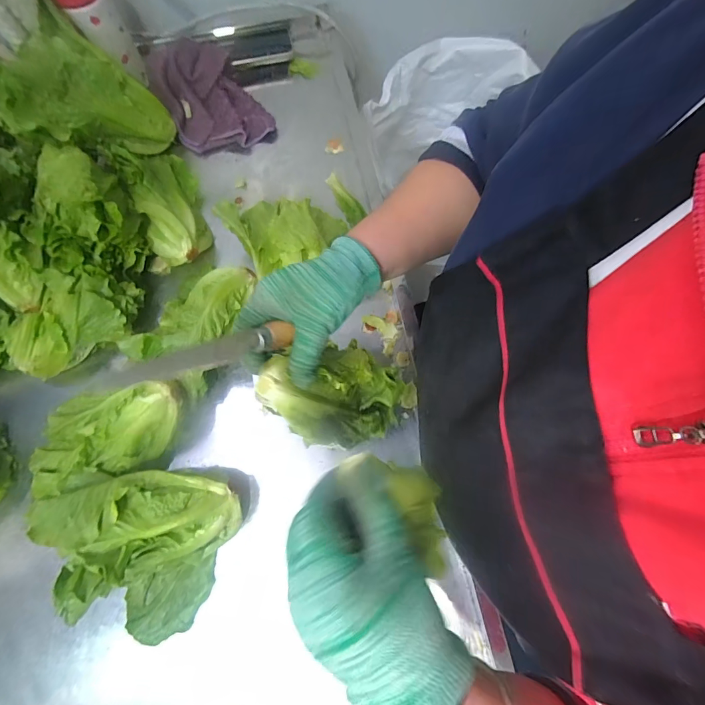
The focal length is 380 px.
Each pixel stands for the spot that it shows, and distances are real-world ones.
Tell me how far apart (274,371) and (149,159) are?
458mm

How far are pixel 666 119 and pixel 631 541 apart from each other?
0.19m

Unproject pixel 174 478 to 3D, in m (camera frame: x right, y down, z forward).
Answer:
(-0.184, 0.131, 0.392)

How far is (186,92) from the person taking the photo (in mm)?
553

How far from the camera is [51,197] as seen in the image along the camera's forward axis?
1.347 feet

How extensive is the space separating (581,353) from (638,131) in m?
0.11

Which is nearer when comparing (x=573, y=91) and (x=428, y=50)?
(x=573, y=91)

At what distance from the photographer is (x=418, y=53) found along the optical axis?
0.65 metres

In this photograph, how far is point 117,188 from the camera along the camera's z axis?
478 mm

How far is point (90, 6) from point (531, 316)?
2.187 ft

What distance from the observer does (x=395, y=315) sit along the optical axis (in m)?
0.50

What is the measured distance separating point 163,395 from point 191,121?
432 millimetres

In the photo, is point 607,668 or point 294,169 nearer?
point 607,668

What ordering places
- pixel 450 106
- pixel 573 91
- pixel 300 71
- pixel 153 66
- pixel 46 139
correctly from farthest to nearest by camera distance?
pixel 450 106 > pixel 300 71 > pixel 153 66 > pixel 46 139 > pixel 573 91

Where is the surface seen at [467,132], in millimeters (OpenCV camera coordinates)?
(95, -182, 315)

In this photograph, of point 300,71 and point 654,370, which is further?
point 300,71

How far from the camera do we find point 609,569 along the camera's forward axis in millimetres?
177

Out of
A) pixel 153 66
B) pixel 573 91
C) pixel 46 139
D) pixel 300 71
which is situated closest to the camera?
pixel 573 91

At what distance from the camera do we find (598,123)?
0.19 metres

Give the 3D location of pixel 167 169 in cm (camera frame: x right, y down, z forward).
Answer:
(-26.7, -26.5, 54.8)

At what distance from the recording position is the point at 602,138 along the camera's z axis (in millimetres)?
189

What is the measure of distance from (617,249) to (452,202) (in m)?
0.15

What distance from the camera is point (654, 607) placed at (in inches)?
6.44
